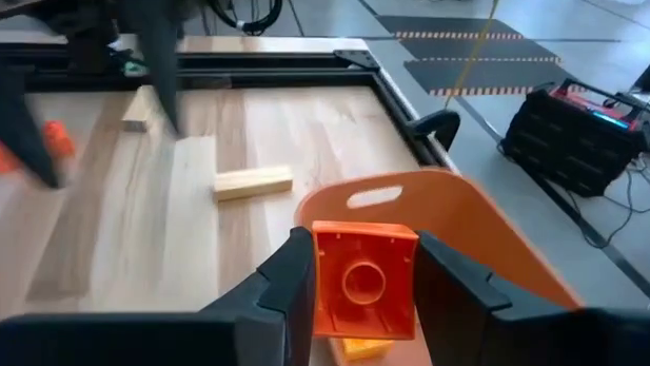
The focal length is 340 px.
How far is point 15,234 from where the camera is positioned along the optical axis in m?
0.28

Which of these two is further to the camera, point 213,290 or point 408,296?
point 213,290

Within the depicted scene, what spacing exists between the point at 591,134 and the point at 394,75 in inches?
48.50

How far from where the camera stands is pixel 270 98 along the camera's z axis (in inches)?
18.45

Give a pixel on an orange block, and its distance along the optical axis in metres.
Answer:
[363, 281], 0.098 metres

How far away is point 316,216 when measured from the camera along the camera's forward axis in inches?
9.66

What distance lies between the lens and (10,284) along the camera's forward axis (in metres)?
0.25

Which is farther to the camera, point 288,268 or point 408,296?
point 408,296

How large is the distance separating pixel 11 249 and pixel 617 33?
5.08 m

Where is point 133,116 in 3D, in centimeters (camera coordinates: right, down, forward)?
(-21.6, -7.5, 38.9)

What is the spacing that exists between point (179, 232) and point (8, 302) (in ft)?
0.39

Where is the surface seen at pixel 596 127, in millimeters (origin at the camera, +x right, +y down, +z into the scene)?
(1225, -252, 1506)

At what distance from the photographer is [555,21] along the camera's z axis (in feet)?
12.22

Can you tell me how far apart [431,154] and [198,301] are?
284mm

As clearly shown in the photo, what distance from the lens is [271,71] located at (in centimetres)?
49.5

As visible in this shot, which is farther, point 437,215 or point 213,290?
point 437,215

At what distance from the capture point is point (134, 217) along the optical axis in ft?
1.00

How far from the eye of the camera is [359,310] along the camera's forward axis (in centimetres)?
9.8
